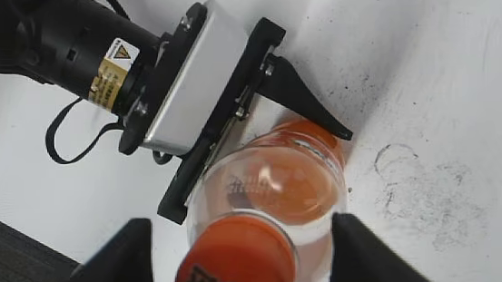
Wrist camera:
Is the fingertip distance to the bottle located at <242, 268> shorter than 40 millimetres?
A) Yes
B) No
A)

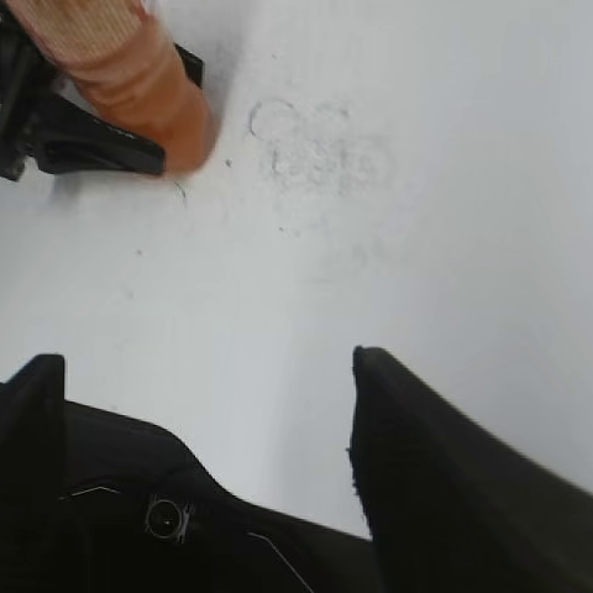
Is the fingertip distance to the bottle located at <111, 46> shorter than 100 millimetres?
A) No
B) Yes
A)

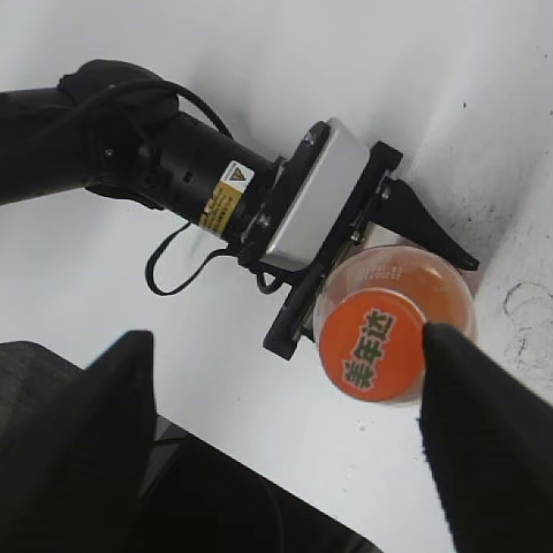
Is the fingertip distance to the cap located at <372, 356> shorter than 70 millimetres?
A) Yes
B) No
A)

